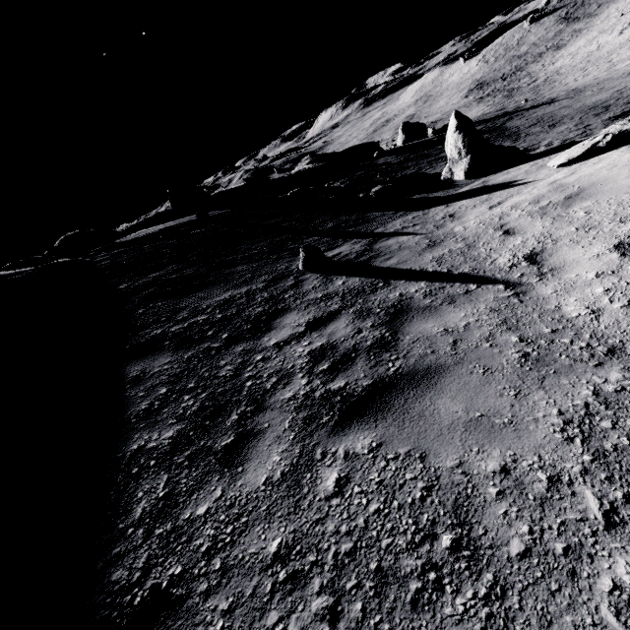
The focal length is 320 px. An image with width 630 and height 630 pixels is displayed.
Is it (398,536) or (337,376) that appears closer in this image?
(398,536)

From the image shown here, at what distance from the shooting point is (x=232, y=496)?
255cm

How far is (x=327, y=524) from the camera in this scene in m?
2.17

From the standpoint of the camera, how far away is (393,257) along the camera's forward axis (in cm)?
664

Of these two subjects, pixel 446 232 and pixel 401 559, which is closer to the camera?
pixel 401 559

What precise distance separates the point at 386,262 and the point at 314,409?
13.5 ft

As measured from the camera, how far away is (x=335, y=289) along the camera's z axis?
5.85 m

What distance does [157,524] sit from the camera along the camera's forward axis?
2.50 m

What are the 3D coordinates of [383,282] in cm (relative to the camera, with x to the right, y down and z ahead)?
(122, -59, 563)

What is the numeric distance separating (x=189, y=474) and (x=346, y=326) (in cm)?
266

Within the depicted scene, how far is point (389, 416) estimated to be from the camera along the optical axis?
287 centimetres

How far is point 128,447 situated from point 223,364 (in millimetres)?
1463

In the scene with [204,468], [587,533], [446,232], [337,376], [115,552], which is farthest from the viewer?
[446,232]

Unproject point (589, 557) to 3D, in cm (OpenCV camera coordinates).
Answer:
(146, 129, 167)

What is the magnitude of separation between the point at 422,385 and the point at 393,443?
75 centimetres

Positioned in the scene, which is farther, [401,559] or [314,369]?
[314,369]

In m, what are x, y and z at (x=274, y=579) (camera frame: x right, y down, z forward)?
(-0.25, 1.65, 1.96)

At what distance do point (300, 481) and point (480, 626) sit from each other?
135 cm

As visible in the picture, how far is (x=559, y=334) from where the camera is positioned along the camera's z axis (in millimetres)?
3252

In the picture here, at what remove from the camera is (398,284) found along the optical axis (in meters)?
5.37

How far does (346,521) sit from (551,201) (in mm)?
6955

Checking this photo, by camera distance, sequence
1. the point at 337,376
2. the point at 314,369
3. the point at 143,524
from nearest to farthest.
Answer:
1. the point at 143,524
2. the point at 337,376
3. the point at 314,369

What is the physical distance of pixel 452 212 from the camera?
28.7 ft
